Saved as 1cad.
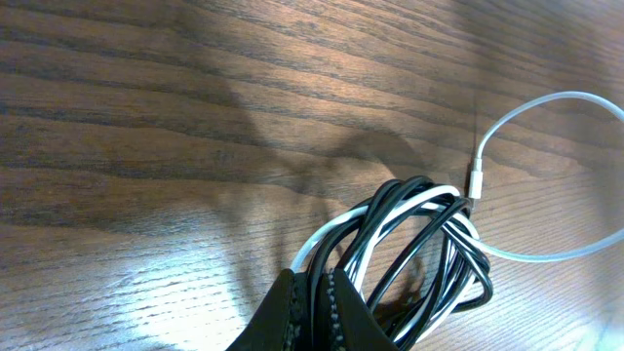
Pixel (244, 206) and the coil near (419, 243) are eight centimetres apart.
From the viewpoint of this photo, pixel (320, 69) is fourteen centimetres away.
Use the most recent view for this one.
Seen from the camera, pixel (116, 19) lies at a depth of ten centimetres.
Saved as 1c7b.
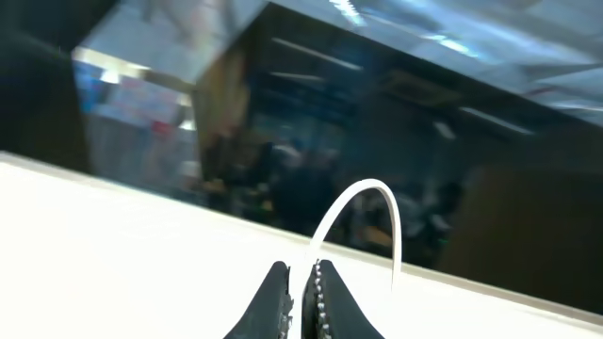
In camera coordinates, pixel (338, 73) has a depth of fifty-nine centimetres.
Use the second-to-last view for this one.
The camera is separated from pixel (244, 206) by thirteen centimetres.
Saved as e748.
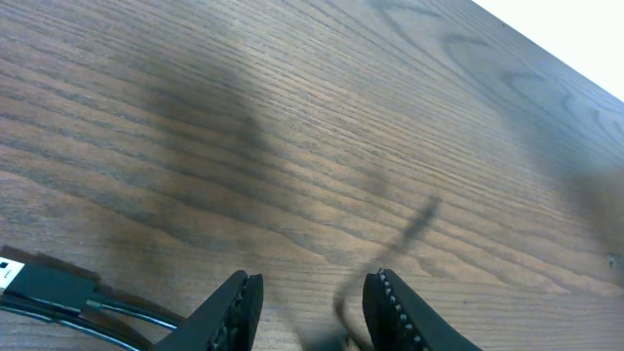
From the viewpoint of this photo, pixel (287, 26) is twenty-five centimetres away.
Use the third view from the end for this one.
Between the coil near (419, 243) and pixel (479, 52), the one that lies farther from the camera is pixel (479, 52).
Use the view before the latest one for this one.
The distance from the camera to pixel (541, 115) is sixty-six centimetres.
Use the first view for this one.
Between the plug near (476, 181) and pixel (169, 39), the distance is eighteen centimetres.
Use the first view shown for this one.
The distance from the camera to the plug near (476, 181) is twenty centimetres.
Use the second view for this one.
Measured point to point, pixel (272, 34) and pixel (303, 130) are nineteen centimetres apart.
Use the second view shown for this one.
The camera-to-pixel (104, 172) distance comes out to fifty-six centimetres.
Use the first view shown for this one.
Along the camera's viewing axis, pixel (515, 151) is twenty-three centimetres out.
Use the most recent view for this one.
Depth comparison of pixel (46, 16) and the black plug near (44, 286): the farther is pixel (46, 16).
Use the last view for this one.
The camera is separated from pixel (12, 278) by twelve centimetres.
